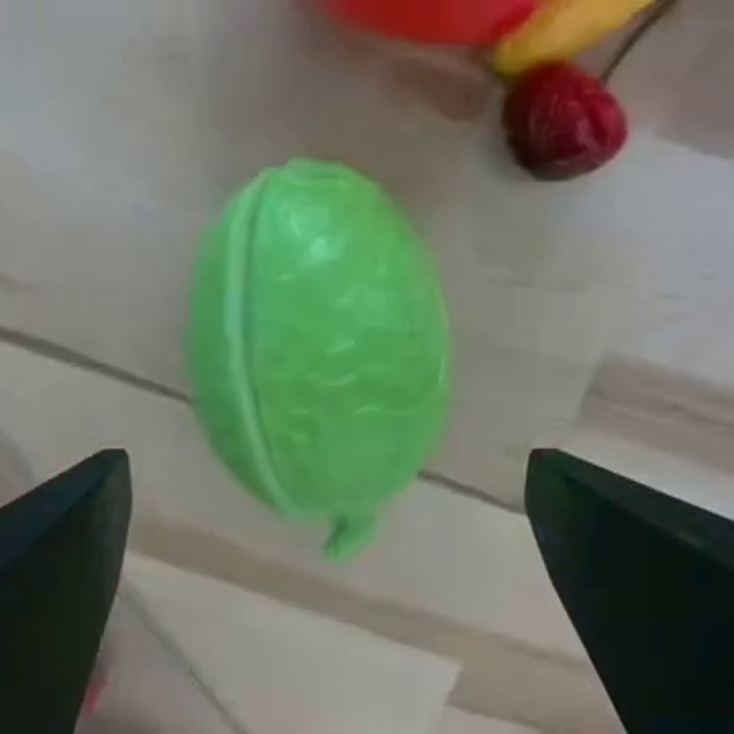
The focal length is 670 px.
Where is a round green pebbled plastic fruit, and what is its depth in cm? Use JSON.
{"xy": [317, 327], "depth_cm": 11.0}
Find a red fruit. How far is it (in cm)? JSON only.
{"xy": [565, 121], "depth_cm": 12.3}
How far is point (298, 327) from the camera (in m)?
0.110
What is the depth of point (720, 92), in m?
0.133
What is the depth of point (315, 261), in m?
0.110
